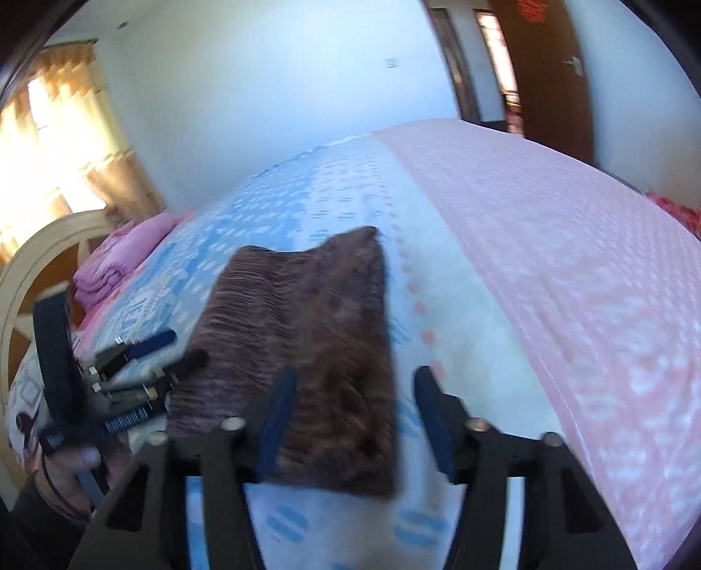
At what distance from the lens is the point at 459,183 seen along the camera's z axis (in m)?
0.394

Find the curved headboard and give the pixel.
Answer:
[39,262]

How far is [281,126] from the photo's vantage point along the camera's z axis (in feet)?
5.732

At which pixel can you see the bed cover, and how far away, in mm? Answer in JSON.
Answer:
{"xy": [547, 262], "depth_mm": 214}

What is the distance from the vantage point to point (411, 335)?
219mm

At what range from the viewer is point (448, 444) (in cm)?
7.0

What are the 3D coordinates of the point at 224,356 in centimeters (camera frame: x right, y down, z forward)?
(-11.4, 4.9, 21.6)

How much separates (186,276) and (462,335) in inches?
22.38

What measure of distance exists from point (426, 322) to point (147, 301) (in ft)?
2.073

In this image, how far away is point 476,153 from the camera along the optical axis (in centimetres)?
48.8

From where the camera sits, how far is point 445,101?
164.2 cm

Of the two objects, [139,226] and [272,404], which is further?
[139,226]

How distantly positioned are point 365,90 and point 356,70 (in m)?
0.187

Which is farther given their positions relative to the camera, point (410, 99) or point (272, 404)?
point (410, 99)

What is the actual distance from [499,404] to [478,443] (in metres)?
0.105

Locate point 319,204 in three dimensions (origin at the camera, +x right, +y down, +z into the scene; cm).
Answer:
(-6.6, -18.8, 49.7)

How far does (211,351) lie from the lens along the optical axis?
0.707 ft

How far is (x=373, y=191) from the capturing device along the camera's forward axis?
0.466m
